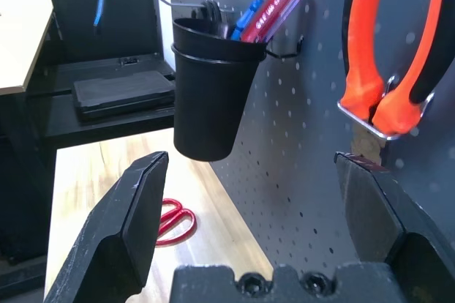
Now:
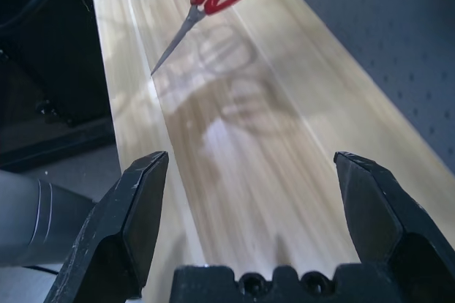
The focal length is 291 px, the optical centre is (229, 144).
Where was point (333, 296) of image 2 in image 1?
on the gripper
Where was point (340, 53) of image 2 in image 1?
[233, 215]
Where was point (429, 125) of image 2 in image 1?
hidden
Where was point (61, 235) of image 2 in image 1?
out of view
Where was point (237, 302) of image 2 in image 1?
on the gripper
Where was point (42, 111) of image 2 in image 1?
out of view
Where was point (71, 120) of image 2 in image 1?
[13, 258]
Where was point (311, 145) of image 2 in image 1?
hidden
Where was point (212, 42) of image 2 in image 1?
hidden
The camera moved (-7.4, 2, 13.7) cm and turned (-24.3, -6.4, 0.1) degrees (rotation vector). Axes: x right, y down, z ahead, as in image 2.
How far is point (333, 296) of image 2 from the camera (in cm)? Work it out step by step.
In image 1: it moves with the camera, so can't triangulate
Estimated depth ≈ 5.4 cm
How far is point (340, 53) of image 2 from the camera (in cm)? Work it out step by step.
In image 1: (233, 215)
Lens distortion: small
With the camera's turn undone = (233, 215) rotated by (24.3, 6.4, -0.1) degrees = (266, 89)
Parallax in x = 266 − 340 = -74 px
Pixels from centre = 266 − 229 = 37 px
Depth = (focal length × move right − pixels from centre × move ahead) / parallax = (291 × (-7.4) − 37 × 13.7) / (-74) = (-2153.4 − 506.9) / (-74) = -2660.3 / (-74) = 36.0 cm
